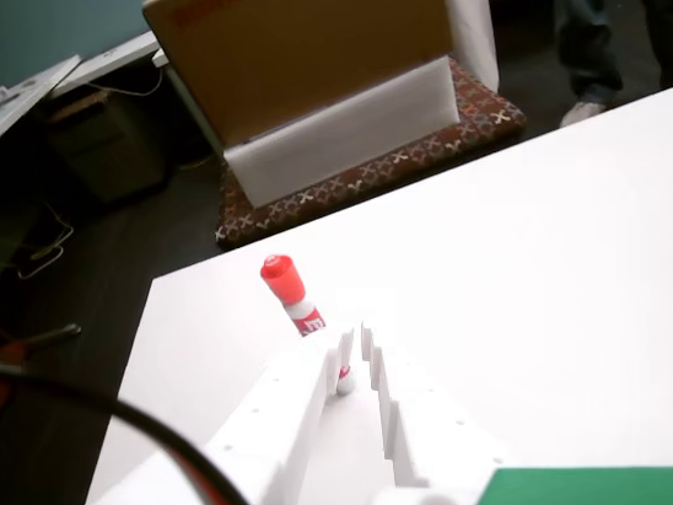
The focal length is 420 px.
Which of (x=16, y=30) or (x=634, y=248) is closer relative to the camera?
(x=634, y=248)

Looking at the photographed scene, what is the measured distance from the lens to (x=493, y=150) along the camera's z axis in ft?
2.376

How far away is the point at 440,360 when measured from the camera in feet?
0.868

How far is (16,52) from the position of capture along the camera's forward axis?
8.203 feet

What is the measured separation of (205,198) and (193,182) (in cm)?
25.5

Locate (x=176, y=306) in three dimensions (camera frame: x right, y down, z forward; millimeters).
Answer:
(-148, 50, 390)

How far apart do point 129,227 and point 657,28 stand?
90.20 inches

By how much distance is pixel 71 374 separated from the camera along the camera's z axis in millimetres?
1509

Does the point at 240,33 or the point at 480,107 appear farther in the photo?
the point at 480,107

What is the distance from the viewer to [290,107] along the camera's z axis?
0.686 meters

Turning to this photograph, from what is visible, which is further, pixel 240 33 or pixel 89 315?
pixel 89 315

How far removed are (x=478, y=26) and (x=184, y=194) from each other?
161.3 cm

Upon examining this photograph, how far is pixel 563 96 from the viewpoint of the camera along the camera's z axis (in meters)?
1.726

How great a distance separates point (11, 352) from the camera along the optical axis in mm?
1604

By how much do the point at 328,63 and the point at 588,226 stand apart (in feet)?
1.583

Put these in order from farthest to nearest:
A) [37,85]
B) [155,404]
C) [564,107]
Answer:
[37,85] > [564,107] > [155,404]

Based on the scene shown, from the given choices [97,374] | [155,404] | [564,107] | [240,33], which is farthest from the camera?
[564,107]

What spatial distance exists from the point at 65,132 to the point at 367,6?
2.108 metres

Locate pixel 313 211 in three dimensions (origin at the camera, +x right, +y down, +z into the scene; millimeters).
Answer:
(-40, -71, 746)

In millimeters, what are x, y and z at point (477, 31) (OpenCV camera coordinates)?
(408, -640, 1273)

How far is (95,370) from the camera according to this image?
4.851ft

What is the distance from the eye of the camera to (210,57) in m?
0.624

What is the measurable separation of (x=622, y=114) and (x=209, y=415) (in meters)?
0.414
